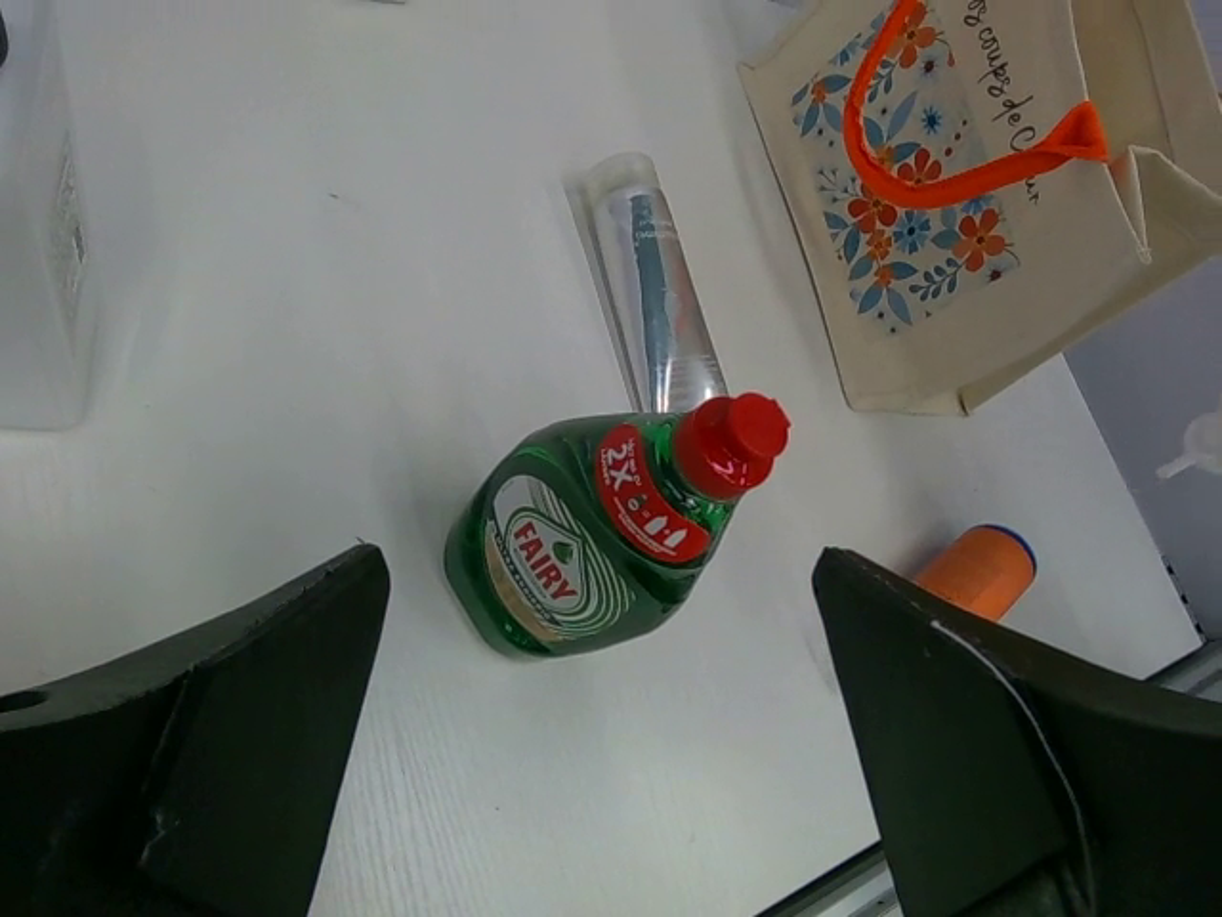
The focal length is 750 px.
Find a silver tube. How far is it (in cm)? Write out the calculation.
Pixel: (663, 342)
Endpoints: (609, 296), (687, 271)
Span in pixels = √((687 − 609)² + (296 − 271)²) = 82 px
Actual span ≈ 5.2 cm
Distance = focal length × actual span / span in pixels = 750 × 5.2 / 82 = 47.6 cm
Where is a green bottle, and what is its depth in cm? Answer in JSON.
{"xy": [592, 530], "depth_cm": 25.7}
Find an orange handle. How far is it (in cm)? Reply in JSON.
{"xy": [1079, 138], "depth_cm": 39.8}
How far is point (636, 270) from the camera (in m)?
0.463
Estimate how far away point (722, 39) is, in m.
0.653
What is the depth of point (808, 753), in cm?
42.7
